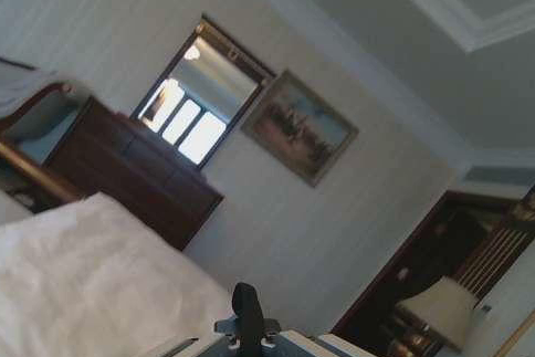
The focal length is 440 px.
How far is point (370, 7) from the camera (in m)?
2.89
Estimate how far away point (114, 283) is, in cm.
95.9
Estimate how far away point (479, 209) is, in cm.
333.1
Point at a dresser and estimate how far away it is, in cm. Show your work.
Position in the image: (108, 154)
Edges: (69, 128), (205, 221)
Apparent span = sqrt((205 - 69)^2 + (221 - 128)^2) = 165 px
True span ≈ 113.6 cm
Distance from the camera = focal length * true span / apparent span = 440 * 113.6 / 165 = 302.9 cm
